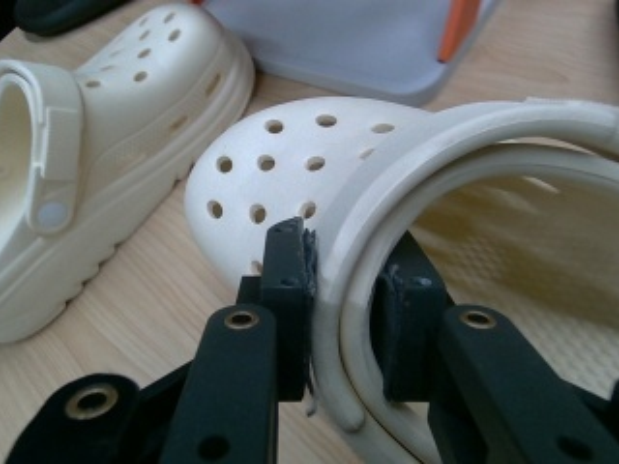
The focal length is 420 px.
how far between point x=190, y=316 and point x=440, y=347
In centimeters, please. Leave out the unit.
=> 18.8
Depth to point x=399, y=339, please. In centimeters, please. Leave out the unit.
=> 7.8
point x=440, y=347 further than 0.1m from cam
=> no
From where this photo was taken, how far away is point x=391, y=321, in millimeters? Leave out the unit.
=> 79
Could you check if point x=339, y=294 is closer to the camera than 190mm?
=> yes
